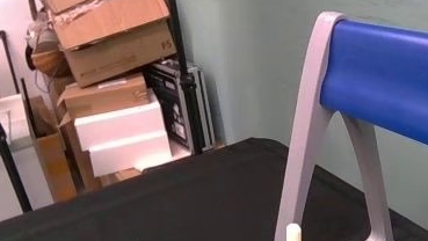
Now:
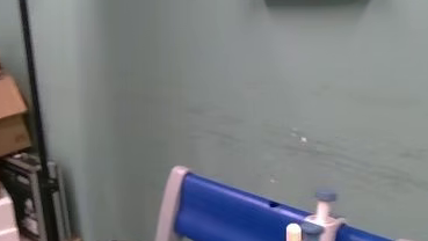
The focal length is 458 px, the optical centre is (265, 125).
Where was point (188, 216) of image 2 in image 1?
[340, 80]
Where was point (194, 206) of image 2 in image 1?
[349, 65]
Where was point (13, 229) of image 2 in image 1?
[163, 133]
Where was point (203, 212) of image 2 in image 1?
[363, 72]
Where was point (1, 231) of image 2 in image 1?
[153, 133]
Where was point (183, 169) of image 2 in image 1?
[334, 15]
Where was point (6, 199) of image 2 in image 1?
[155, 104]
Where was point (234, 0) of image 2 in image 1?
out of view
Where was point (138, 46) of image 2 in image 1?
out of view
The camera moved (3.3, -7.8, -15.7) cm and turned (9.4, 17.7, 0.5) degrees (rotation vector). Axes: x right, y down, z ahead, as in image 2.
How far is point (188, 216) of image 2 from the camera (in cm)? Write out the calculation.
Same point in image 1: (340, 80)
Lens distortion: small
With the camera's turn undone = (340, 80) rotated by (-9.4, -17.7, -0.5) degrees = (197, 156)
Parallax in y = 156 - 216 = -60 px
Pixels from centre = 156 - 125 = 31 px
Depth = (focal length * move down - pixels from centre * move ahead) / parallax = (458 * (-7.8) - 31 * (-15.7)) / (-60) = (-3572.4 - (-486.7)) / (-60) = -3085.7 / (-60) = 51.4 cm
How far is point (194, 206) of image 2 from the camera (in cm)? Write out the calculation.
Same point in image 1: (349, 65)
Lens distortion: small
With the camera's turn undone = (349, 65) rotated by (-9.4, -17.7, -0.5) degrees = (206, 141)
Parallax in y = 141 - 206 = -65 px
Pixels from centre = 141 - 125 = 16 px
Depth = (focal length * move down - pixels from centre * move ahead) / parallax = (458 * (-7.8) - 16 * (-15.7)) / (-65) = (-3572.4 - (-251.2)) / (-65) = -3321.2 / (-65) = 51.1 cm
